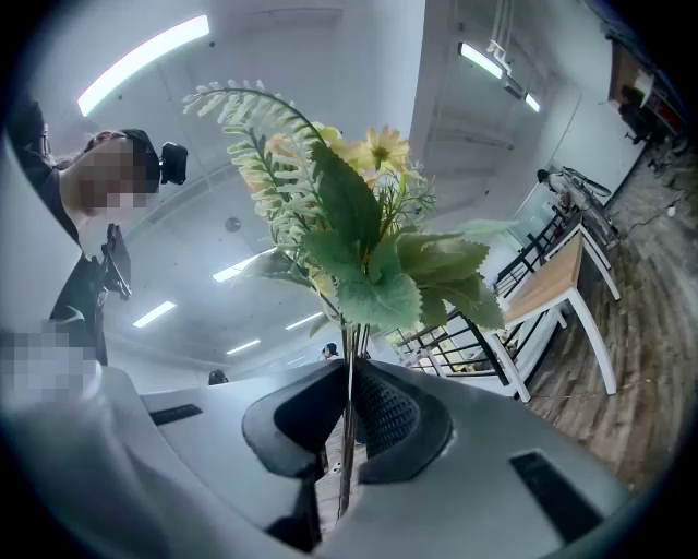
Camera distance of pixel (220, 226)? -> 218.1 centimeters, roughly.
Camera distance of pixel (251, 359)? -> 550.6 centimeters, roughly.
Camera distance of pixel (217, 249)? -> 249.1 centimeters, roughly.
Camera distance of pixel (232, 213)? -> 212.2 centimeters, roughly.
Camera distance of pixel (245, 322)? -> 487.3 centimeters, roughly.
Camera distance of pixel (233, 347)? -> 492.8 centimeters, roughly.
